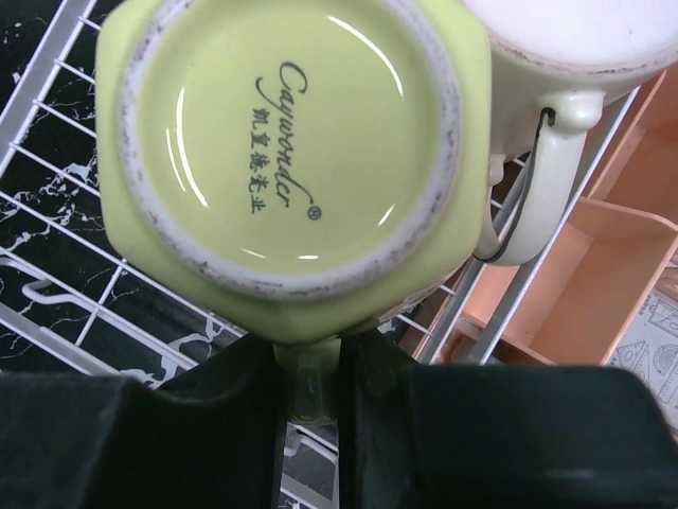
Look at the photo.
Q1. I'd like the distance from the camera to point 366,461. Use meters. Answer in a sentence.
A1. The z-distance from the camera to point 366,461 is 0.057 meters.

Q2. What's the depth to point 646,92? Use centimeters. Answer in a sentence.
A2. The camera is separated from point 646,92 by 21.7 centimeters.

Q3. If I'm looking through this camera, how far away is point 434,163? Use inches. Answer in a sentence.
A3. The range from the camera to point 434,163 is 2.3 inches.

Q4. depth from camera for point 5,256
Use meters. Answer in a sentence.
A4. In camera coordinates, point 5,256 has a depth of 0.272 meters.

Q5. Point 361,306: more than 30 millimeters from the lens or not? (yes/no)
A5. Yes

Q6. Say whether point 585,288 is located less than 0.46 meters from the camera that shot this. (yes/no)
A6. Yes

